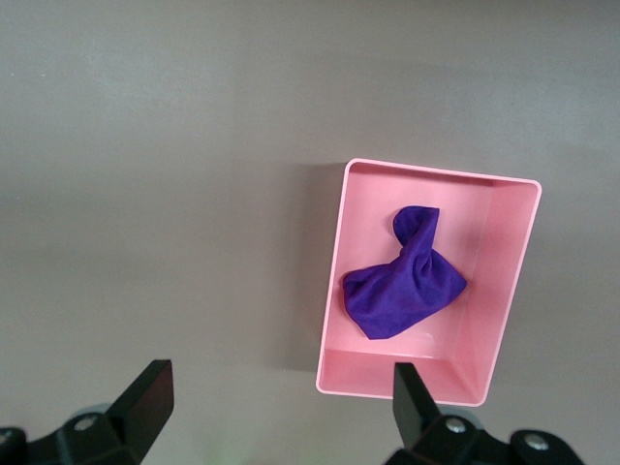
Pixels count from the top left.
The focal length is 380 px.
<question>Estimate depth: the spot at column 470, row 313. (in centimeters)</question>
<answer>~58.6 cm</answer>
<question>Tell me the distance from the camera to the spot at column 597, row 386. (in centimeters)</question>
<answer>~63.5 cm</answer>
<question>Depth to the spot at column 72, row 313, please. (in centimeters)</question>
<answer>~59.1 cm</answer>
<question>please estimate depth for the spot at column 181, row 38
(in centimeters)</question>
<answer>~49.7 cm</answer>
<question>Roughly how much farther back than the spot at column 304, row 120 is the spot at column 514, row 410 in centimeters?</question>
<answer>~12.1 cm</answer>
